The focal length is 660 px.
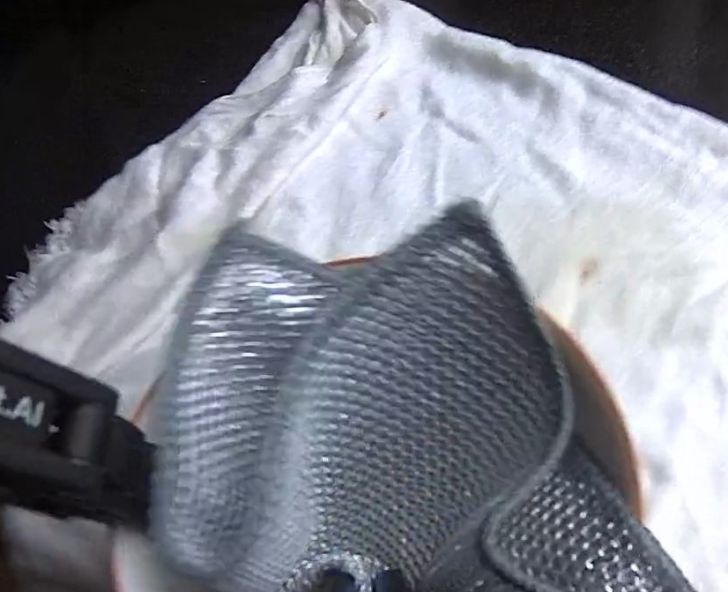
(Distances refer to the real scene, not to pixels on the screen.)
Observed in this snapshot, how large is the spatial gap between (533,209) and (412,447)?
0.136 m

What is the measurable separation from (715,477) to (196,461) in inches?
5.61

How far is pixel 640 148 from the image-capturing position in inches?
9.39

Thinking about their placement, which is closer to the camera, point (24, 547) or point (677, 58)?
point (24, 547)

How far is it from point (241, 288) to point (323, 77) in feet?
0.609

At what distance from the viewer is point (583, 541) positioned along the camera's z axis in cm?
10.1

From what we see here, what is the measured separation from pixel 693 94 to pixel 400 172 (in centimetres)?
13.5

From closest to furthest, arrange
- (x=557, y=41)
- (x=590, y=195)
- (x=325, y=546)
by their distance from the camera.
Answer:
(x=325, y=546), (x=590, y=195), (x=557, y=41)

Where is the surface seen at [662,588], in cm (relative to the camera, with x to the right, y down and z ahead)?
(4.9, 4.5, 9.1)

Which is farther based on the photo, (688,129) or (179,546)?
(688,129)

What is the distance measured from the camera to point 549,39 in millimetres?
291

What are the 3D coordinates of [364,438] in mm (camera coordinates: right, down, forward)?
(0, 28, 126)

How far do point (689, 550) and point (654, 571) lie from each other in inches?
3.09

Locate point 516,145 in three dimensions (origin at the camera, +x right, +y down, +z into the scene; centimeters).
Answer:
(6.0, -6.1, 25.3)

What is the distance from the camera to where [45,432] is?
10.0 cm

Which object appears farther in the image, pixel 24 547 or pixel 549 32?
pixel 549 32

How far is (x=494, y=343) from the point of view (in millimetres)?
123

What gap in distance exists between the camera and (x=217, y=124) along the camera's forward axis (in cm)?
29.3

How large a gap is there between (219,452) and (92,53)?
13.97 inches

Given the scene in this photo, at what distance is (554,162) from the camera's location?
244 mm

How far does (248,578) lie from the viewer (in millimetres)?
123

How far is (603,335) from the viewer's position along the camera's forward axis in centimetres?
20.0

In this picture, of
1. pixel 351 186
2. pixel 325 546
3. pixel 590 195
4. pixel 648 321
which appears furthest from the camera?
pixel 351 186
